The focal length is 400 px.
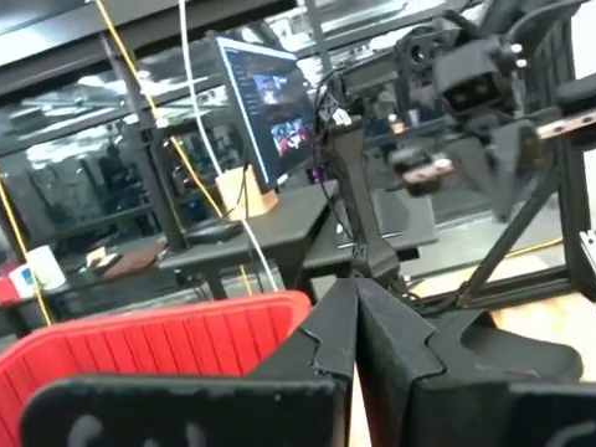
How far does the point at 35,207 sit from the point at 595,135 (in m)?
4.300

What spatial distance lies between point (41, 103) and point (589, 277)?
405.8 centimetres

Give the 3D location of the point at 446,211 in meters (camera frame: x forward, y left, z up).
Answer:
(3.415, -1.284, 0.103)

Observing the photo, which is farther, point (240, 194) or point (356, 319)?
point (240, 194)

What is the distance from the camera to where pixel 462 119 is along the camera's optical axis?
354 millimetres

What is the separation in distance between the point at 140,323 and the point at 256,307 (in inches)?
7.02

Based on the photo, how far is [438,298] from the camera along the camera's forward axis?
30.31 inches

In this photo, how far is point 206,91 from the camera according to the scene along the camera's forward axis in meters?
3.224

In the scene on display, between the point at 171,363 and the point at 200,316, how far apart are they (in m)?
0.096

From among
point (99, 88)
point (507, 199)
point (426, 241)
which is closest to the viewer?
point (507, 199)

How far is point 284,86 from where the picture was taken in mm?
1214

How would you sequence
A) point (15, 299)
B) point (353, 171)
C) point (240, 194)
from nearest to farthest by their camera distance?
1. point (353, 171)
2. point (240, 194)
3. point (15, 299)

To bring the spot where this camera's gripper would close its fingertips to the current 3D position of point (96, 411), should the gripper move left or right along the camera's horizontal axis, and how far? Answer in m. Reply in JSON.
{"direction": "left", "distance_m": 0.033}

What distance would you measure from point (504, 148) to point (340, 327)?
0.304 m

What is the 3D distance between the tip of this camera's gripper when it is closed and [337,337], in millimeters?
40

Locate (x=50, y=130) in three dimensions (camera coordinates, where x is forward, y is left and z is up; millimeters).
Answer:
(3558, 2139, 801)

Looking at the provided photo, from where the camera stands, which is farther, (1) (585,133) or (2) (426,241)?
(2) (426,241)

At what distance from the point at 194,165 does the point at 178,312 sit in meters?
2.509

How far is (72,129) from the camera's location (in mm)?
3541

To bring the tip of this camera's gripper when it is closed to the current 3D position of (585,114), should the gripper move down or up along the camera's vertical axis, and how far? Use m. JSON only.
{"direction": "up", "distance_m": 0.107}

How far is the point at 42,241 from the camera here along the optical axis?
3805mm

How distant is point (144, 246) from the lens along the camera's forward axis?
237.7cm

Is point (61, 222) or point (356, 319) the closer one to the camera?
point (356, 319)

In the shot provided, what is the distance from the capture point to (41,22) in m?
3.059

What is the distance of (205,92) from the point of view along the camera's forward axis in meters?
3.228

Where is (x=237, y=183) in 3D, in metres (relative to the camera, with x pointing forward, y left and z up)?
(1.273, 0.187, 0.126)

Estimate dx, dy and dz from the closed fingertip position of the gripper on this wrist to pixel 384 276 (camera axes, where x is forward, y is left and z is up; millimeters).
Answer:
(603, -139, -74)
